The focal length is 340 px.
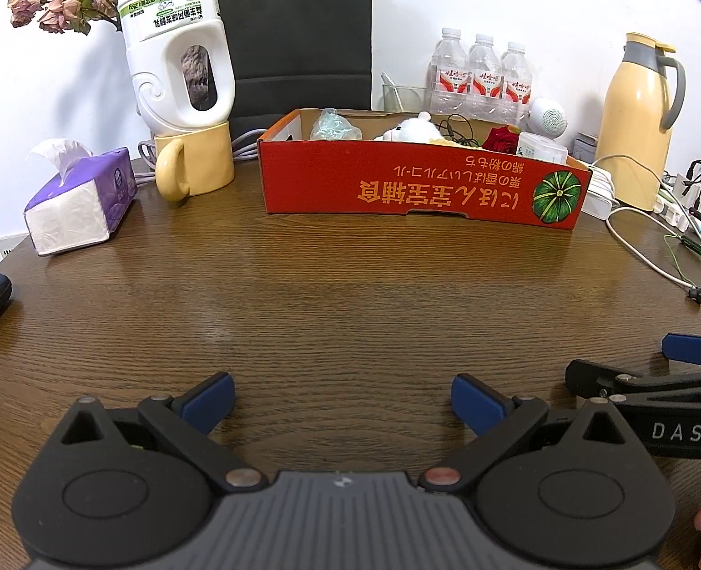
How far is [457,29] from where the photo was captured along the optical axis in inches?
17.96

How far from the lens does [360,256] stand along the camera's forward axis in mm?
249

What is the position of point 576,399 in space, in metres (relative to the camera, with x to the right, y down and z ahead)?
(0.121, 0.060, 0.145)

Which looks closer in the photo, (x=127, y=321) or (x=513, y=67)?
(x=127, y=321)

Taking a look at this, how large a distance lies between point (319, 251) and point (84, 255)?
0.770ft

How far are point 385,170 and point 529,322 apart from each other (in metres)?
0.169

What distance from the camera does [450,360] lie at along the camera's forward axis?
0.558 ft

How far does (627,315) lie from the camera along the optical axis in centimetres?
19.8

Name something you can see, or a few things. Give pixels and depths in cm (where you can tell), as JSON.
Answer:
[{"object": "red cardboard box", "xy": [405, 185], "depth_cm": 28.6}, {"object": "purple tissue pack", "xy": [83, 199], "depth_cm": 23.8}, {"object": "clear bag", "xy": [333, 125]}, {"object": "white plush toy", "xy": [415, 129], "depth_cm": 33.1}, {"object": "black cable", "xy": [458, 129]}, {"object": "yellow mug", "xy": [196, 160], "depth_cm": 33.1}]

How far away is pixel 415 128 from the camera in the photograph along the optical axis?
1.088 ft

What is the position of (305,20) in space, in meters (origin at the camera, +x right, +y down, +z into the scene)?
(-0.062, -0.383, 0.378)

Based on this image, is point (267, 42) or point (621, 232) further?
point (267, 42)

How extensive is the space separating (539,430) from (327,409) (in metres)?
0.094

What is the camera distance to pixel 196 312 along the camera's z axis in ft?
0.642

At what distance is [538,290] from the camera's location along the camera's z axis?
8.69 inches

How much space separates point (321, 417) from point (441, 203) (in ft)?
0.737

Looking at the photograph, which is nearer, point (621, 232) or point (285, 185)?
point (285, 185)

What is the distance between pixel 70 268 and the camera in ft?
0.783
